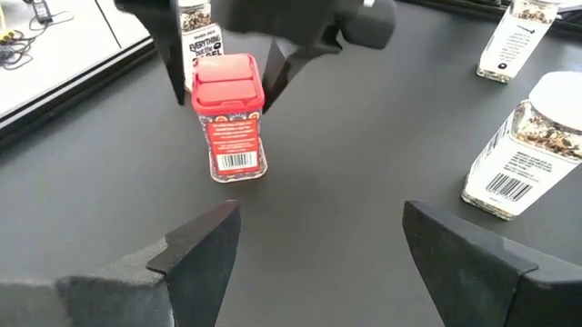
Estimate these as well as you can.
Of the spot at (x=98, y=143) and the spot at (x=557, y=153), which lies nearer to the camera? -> the spot at (x=557, y=153)
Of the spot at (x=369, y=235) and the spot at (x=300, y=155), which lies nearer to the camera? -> the spot at (x=369, y=235)
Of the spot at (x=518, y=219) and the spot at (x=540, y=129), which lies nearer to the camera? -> the spot at (x=540, y=129)
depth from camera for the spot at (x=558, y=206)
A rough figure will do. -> 25 cm
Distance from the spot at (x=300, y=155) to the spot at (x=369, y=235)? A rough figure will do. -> 9 cm
